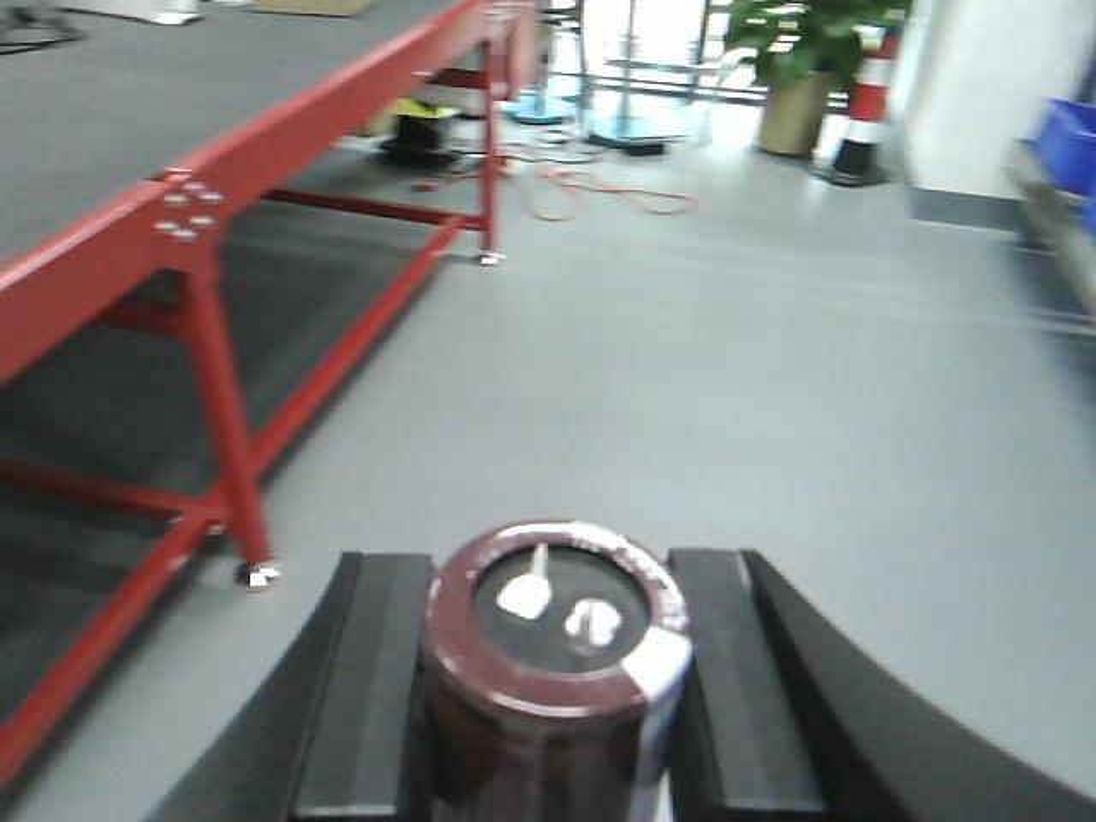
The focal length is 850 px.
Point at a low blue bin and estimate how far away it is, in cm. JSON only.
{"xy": [1064, 146], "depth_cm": 224.3}
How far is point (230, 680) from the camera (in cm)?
133.5
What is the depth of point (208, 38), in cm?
168.3
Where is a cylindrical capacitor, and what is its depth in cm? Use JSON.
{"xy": [560, 649], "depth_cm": 9.4}
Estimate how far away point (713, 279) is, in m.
2.542
